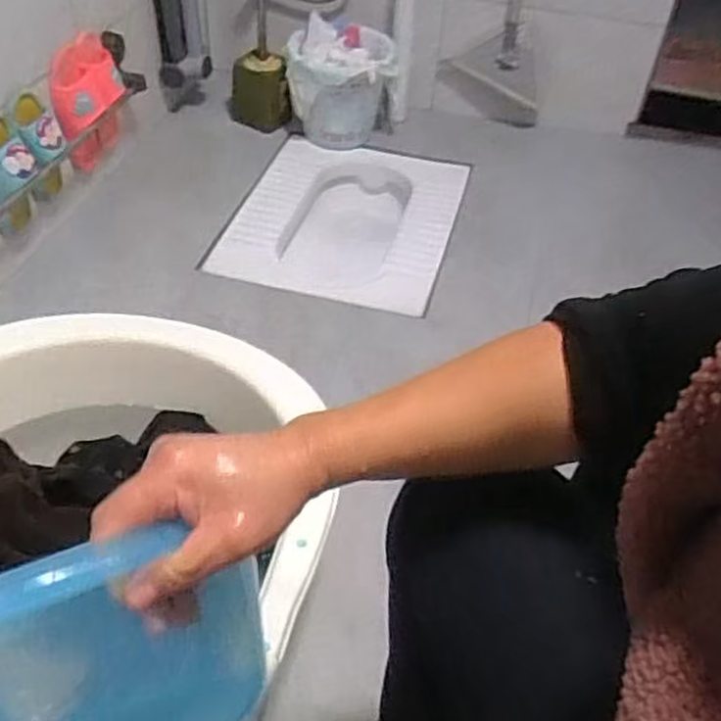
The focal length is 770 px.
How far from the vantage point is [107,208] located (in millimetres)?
1491

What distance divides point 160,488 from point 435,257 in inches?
46.17

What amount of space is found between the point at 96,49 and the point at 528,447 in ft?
4.25

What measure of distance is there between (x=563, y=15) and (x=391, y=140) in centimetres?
46.2

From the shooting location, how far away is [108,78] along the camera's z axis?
55.55 inches

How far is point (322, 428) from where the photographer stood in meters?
0.43

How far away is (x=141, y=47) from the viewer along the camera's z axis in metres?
1.57

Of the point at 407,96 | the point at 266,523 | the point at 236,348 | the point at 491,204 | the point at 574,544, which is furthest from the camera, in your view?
the point at 407,96

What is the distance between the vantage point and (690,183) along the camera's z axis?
5.342 feet

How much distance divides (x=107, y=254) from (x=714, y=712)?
138.0 centimetres

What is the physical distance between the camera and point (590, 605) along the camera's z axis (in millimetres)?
459

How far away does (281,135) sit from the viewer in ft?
5.90

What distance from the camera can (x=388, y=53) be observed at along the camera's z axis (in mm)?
1710

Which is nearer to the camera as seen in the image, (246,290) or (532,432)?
(532,432)

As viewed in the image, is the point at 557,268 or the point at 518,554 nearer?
the point at 518,554

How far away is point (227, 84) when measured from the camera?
6.063ft

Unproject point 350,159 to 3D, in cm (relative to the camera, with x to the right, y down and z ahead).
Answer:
(-2.4, -46.2, 177.3)

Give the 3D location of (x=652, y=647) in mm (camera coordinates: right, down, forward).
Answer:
(102, 100, 269)

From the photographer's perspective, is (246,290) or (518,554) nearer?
(518,554)

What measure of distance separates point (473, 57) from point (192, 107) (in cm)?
67.4

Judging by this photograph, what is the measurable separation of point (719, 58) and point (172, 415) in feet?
6.68

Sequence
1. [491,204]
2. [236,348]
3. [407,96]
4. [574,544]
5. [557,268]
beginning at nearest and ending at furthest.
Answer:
[574,544]
[236,348]
[557,268]
[491,204]
[407,96]

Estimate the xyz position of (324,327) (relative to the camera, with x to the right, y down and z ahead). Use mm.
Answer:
(-63, -57, 1351)
